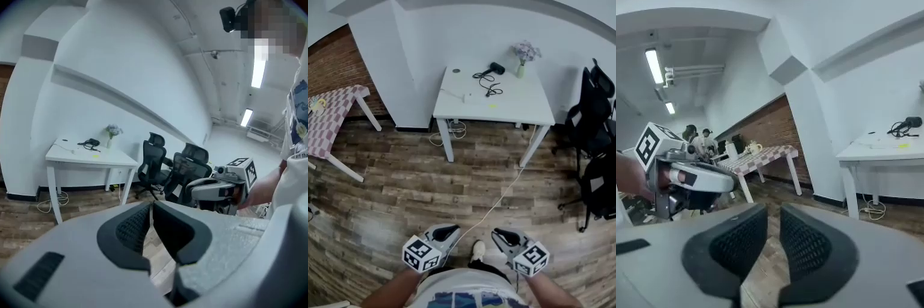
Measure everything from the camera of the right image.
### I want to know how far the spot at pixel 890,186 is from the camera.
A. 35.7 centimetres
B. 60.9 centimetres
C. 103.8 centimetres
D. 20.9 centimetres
C.

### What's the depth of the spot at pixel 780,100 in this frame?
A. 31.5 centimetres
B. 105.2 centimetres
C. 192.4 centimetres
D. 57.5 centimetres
C.

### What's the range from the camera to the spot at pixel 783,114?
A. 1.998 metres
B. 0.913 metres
A.

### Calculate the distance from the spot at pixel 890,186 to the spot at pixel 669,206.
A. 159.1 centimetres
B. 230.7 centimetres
A.

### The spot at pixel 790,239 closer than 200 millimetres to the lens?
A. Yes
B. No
A.

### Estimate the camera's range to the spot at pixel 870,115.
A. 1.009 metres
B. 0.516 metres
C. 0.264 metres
A.

